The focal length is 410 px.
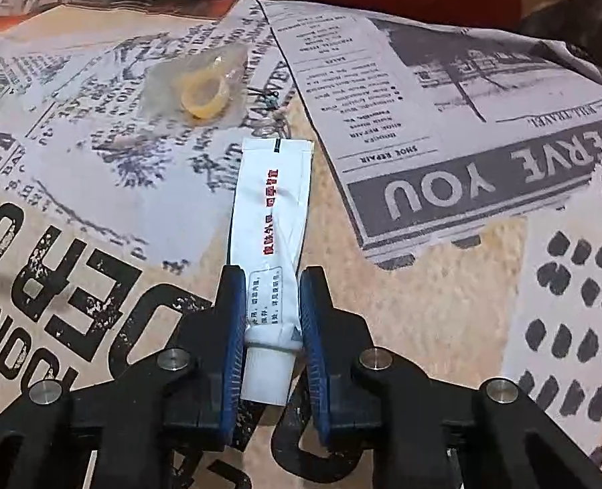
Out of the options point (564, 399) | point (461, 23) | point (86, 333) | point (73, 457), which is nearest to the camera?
point (73, 457)

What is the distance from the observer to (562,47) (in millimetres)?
188

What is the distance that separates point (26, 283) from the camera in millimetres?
151

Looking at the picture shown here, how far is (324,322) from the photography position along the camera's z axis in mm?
96

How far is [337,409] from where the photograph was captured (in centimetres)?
7.3

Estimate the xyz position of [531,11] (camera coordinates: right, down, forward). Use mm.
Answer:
(160, -147, 213)

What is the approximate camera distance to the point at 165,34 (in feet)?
0.736

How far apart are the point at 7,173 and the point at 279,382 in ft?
0.623

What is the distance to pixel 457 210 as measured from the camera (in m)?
0.142

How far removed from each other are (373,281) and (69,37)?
0.962 feet

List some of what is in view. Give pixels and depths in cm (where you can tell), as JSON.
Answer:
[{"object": "yellow ring", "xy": [200, 91]}, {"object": "white tube", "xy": [270, 205], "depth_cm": 14.7}]

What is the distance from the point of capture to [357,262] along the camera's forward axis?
139 millimetres

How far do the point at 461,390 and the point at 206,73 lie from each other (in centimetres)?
18.7

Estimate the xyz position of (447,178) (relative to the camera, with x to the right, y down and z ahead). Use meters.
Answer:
(0.056, -0.024, 0.149)

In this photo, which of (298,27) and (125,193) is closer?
(125,193)

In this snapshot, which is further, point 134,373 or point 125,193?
point 125,193

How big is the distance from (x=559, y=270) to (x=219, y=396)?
11.9 centimetres

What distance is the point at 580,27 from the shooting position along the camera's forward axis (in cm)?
19.7
